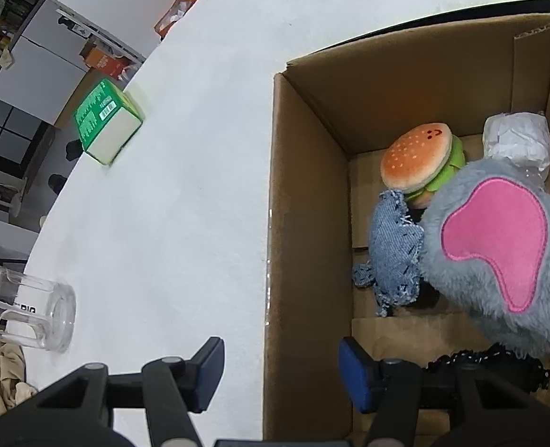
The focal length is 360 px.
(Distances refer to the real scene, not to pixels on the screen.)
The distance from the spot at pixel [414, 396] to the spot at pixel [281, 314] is 6.3 centimeters.
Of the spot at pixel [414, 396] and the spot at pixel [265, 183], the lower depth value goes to the spot at pixel [414, 396].
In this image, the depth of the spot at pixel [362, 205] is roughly 20.7 centimeters.
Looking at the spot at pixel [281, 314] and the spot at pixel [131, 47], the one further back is the spot at pixel [131, 47].
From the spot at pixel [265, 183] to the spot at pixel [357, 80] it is 13.5 centimeters.
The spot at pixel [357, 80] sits 15.8 centimeters from the camera.
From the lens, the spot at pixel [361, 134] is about 19.9 centimeters away.
